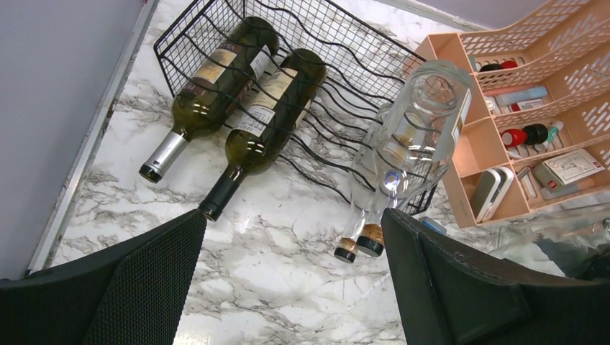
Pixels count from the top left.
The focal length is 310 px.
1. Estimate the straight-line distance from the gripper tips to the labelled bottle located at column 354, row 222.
361 mm from the fingertips.
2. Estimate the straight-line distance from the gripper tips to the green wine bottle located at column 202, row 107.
318 mm from the fingertips.
